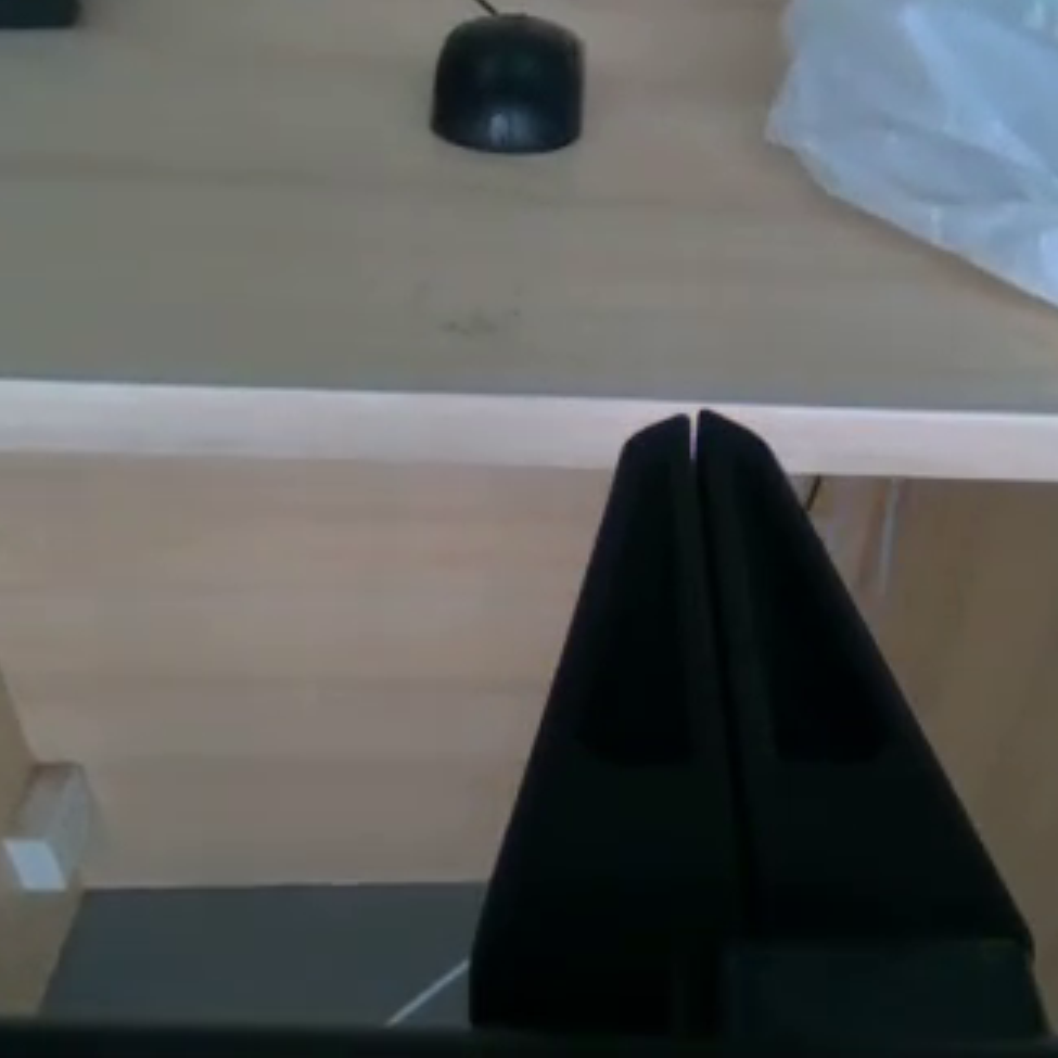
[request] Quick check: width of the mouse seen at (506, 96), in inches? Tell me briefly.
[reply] The real width of the mouse seen at (506, 96) is roughly 2.0 in.
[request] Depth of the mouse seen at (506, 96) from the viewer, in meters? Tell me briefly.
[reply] Seen from the camera, the mouse seen at (506, 96) lies at a depth of 0.346 m.
